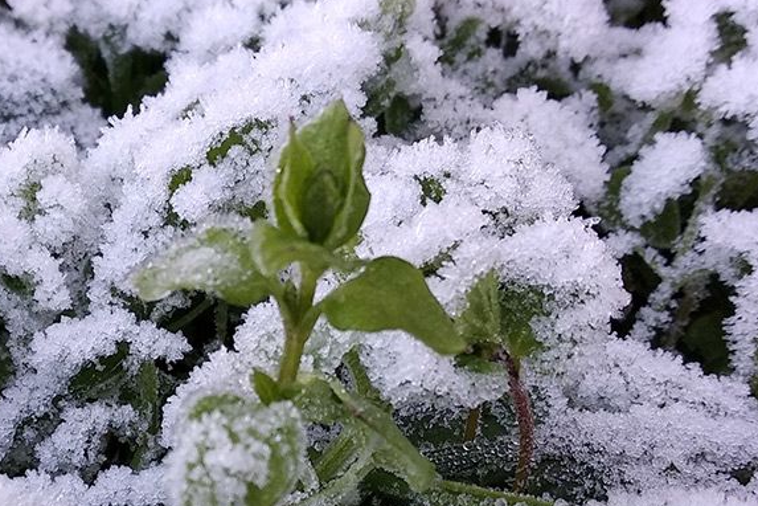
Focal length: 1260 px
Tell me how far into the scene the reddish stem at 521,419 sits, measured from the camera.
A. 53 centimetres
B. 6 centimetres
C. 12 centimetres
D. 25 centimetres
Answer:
C.
